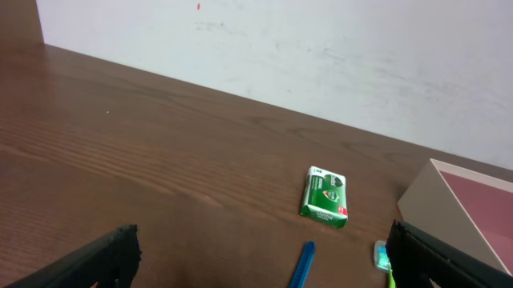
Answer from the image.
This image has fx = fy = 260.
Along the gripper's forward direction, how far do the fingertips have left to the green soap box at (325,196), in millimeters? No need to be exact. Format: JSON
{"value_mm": 208}

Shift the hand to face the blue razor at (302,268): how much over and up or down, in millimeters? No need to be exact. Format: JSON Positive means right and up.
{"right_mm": 47, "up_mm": -164}

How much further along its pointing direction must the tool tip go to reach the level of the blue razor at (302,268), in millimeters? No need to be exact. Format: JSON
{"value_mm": 116}

